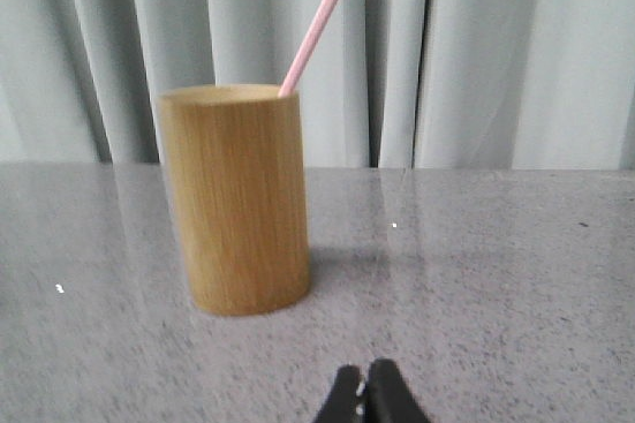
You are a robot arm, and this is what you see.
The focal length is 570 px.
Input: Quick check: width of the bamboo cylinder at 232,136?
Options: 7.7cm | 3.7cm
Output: 7.7cm
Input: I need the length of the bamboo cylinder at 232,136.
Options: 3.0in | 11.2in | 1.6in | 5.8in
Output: 5.8in
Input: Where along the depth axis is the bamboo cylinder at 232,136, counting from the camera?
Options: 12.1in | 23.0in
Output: 12.1in
